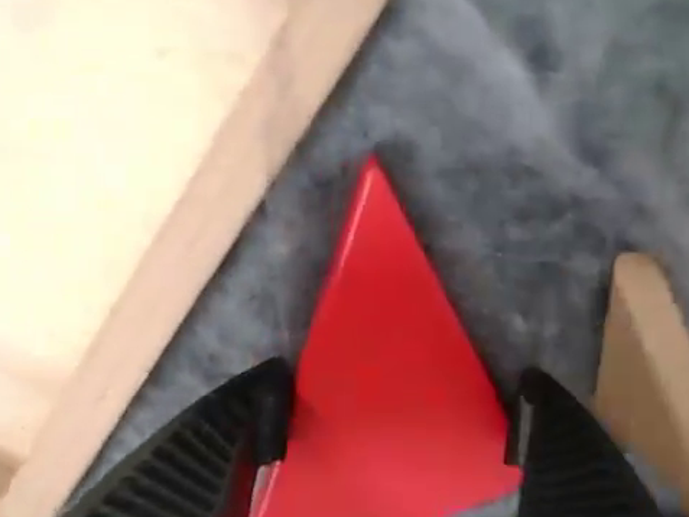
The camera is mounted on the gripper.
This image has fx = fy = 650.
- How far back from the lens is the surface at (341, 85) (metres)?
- 0.101 metres
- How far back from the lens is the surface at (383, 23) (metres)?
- 0.097 metres
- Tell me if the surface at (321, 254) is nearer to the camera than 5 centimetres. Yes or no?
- no
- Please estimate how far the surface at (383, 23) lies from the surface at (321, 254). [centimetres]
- 3.8 centimetres
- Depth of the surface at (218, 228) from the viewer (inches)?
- 3.9 inches
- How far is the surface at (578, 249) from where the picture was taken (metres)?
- 0.109 metres
